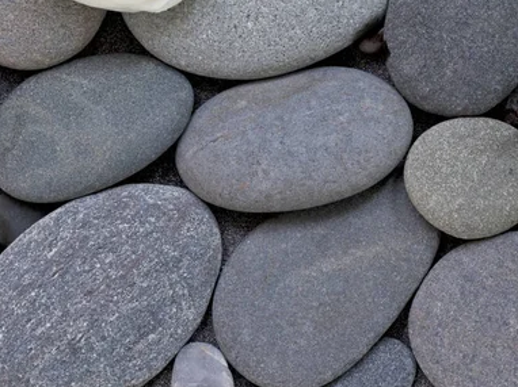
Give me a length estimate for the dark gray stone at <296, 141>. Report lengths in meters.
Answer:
0.074 meters
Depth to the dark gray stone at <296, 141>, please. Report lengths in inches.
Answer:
21.2 inches
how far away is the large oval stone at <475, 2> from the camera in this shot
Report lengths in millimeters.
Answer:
533 millimeters
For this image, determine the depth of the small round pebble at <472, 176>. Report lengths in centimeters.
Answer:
53.0 centimeters
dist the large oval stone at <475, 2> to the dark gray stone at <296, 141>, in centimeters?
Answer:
7.0 centimeters
